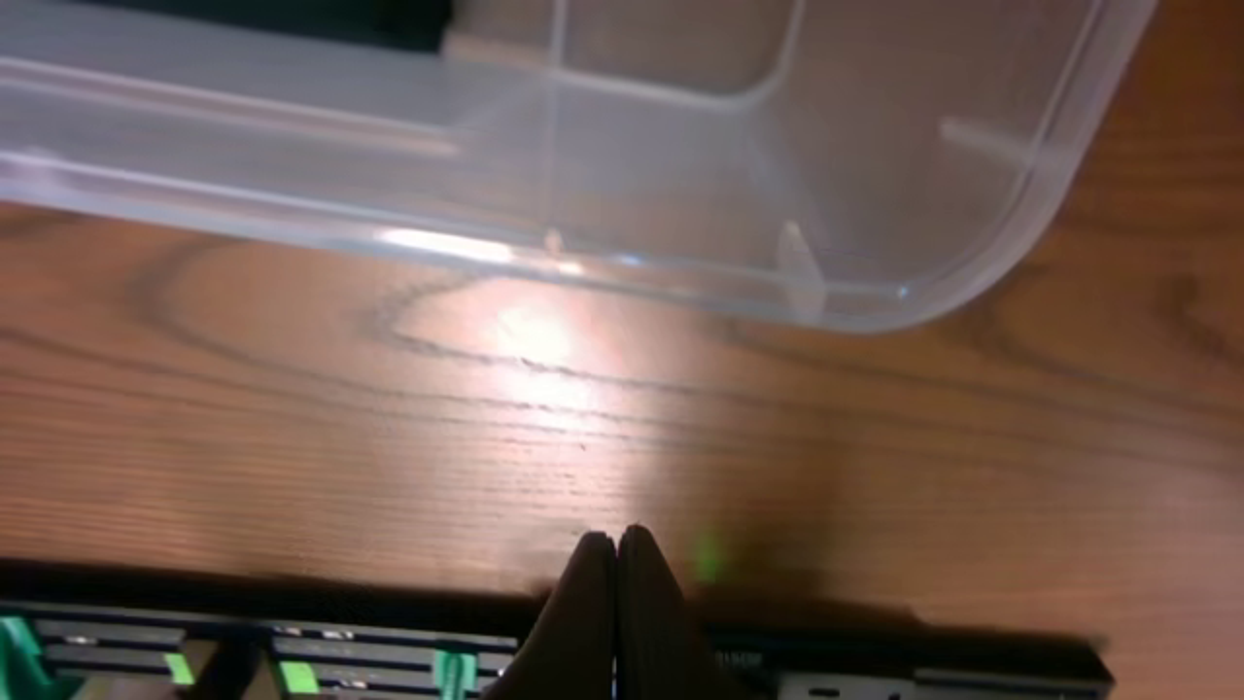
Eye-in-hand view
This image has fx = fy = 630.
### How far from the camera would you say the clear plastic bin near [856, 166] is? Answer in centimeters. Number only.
22

